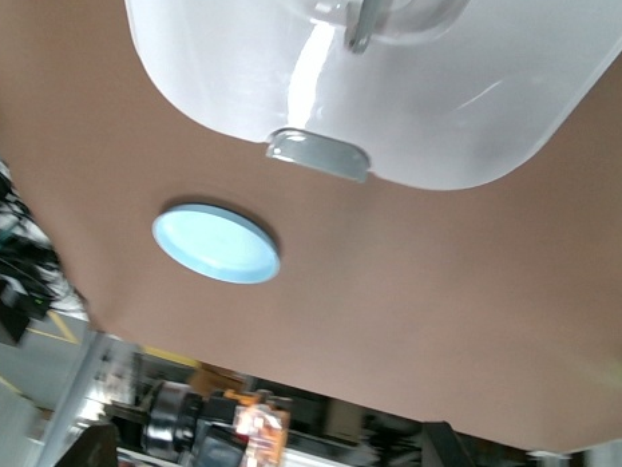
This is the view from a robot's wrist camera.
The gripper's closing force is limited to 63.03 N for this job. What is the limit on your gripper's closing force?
My gripper's closing force is limited to 63.03 N.
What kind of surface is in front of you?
A plain brown tabletop
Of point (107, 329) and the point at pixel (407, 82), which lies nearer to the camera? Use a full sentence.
Of the two, point (107, 329) and the point at pixel (407, 82), the one nearest the camera is the point at pixel (407, 82).
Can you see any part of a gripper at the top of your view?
Yes, a pale, shiny part of it is visible there.
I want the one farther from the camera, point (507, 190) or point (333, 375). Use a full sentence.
In this photo, of point (507, 190) and point (333, 375), the more distant one is point (333, 375).
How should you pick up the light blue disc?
Grip it gently by opposite edges and keep it level as you lift.
